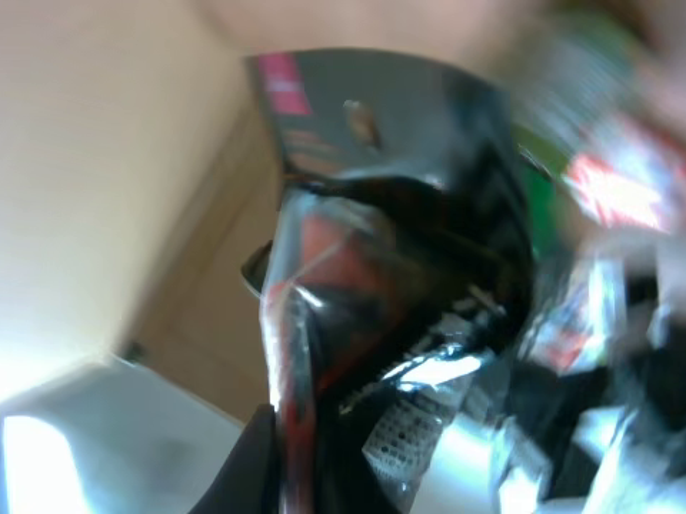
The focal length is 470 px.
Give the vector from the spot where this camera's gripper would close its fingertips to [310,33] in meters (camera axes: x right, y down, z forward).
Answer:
(-0.021, -0.242, 0.331)

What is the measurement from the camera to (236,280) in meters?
1.11

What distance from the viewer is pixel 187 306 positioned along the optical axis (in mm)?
1132

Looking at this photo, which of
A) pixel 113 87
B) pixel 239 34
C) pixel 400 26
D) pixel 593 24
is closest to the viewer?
pixel 593 24

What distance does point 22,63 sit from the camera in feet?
1.37

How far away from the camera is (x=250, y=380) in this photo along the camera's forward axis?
1150 millimetres

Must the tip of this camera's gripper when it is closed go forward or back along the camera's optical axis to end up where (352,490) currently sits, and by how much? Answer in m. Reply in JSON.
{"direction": "back", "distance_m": 0.034}

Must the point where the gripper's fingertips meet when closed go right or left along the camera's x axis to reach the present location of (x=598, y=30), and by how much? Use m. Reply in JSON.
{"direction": "right", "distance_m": 0.109}

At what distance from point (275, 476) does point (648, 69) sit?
0.21m

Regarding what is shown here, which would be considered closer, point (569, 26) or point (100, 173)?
point (569, 26)

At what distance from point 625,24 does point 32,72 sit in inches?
19.62

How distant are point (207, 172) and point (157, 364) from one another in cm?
51.8

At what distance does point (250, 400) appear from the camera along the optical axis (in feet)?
3.80

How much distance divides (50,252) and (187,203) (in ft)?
1.37

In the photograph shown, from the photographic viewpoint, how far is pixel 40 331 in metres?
0.75

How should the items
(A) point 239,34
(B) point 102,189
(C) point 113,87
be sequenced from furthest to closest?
(B) point 102,189
(A) point 239,34
(C) point 113,87

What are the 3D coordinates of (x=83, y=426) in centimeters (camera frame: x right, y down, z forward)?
(-71.9, 47.0, 121.6)

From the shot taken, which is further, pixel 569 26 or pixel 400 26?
pixel 400 26

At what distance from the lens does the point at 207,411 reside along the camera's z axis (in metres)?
1.18

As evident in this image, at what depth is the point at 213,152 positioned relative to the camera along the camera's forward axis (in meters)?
1.02

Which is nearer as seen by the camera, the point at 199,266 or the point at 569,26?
the point at 569,26

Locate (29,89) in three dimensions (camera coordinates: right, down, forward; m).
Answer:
(-0.322, -0.173, 0.444)

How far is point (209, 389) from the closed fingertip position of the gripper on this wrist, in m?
1.16

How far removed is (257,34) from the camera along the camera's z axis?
55.4cm

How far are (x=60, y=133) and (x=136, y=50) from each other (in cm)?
14.5

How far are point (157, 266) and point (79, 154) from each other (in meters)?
0.54

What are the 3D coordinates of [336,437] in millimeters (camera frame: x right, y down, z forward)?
(-1, 30, 76)
